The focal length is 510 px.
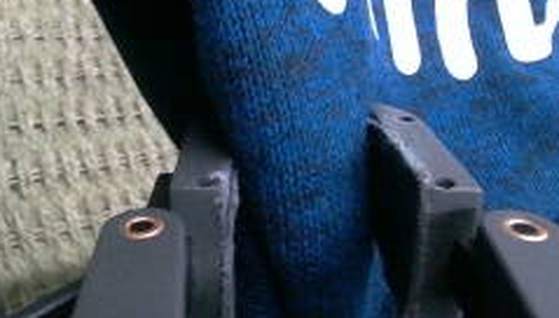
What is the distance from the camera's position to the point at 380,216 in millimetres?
90

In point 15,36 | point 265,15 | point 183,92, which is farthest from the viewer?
point 15,36

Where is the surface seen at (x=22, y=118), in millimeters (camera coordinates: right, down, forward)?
(-122, -19, 234)

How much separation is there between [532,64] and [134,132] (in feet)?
0.619

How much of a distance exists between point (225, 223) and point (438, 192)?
0.032 metres

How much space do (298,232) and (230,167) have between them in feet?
0.052

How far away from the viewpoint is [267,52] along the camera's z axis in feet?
0.261

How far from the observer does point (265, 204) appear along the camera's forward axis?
85mm

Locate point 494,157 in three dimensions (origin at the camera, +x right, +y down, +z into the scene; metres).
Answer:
(0.063, -0.001, 0.151)

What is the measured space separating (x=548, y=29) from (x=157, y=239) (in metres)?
0.158

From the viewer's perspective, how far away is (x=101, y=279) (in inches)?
2.41

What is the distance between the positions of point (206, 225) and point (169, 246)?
0.011 metres

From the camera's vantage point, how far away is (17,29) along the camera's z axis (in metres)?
0.249

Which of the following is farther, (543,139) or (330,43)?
(543,139)

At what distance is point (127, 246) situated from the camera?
0.067 metres

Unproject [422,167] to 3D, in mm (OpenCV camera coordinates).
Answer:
(21, 1, 78)

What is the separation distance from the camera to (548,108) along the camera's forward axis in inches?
6.39

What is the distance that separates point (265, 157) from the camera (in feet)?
0.274

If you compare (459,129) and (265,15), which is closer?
(265,15)

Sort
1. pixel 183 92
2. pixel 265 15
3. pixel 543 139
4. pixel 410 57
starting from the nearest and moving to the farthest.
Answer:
pixel 265 15 → pixel 183 92 → pixel 410 57 → pixel 543 139

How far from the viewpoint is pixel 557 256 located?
6.7cm

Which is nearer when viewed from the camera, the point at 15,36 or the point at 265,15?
the point at 265,15
